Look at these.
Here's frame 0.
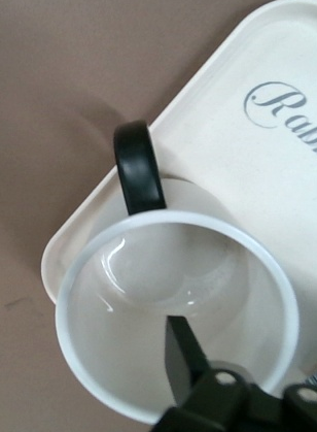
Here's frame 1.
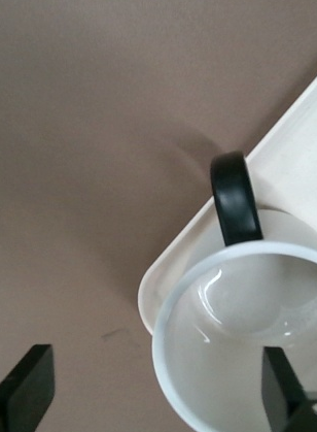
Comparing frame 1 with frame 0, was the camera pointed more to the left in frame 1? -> yes
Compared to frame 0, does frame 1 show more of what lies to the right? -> no
